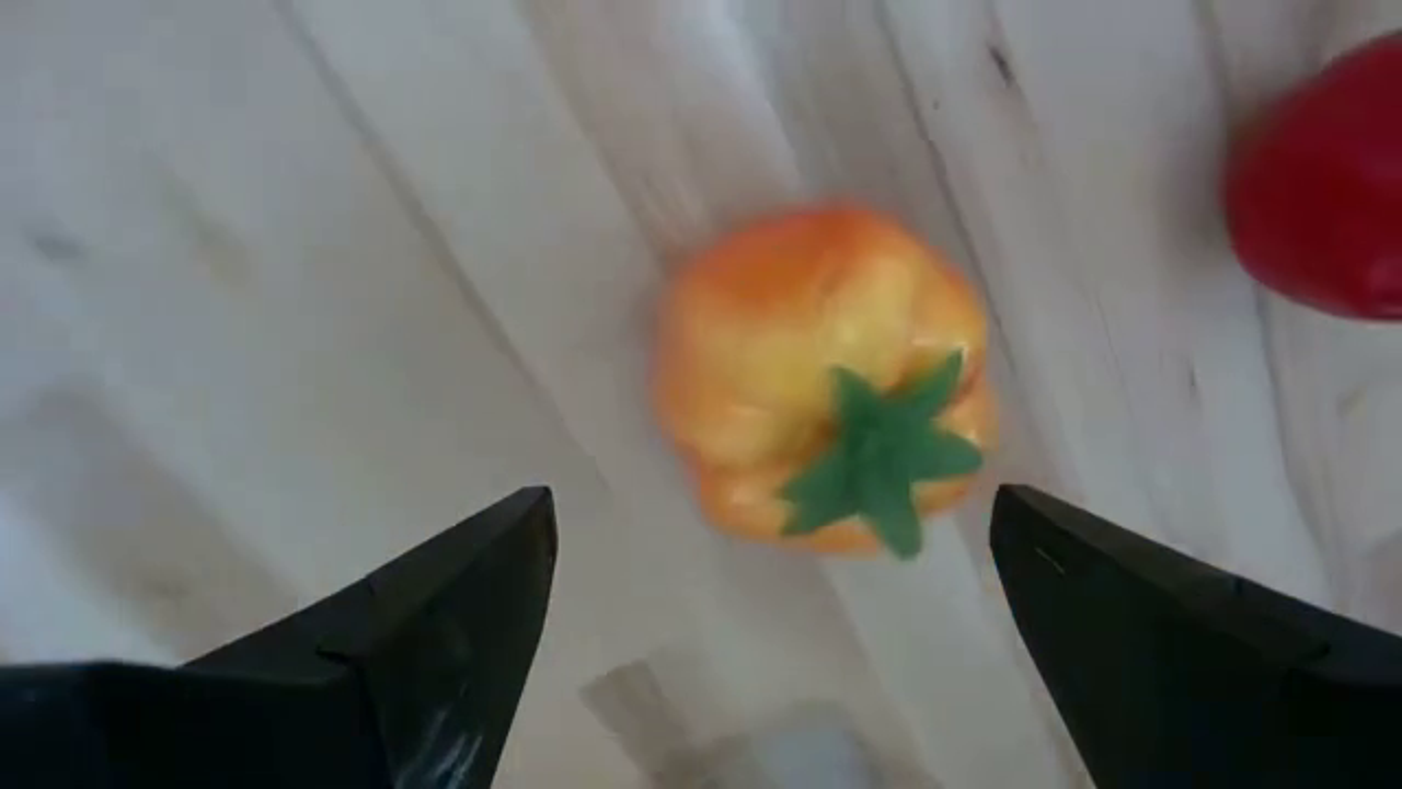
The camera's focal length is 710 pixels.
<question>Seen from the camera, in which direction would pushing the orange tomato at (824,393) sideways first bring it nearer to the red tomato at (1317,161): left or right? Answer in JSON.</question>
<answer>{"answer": "right"}</answer>
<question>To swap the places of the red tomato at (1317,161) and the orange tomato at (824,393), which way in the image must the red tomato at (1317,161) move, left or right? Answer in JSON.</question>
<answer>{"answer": "left"}</answer>
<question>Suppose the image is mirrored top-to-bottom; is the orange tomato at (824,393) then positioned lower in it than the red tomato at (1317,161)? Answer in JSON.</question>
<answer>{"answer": "no"}</answer>
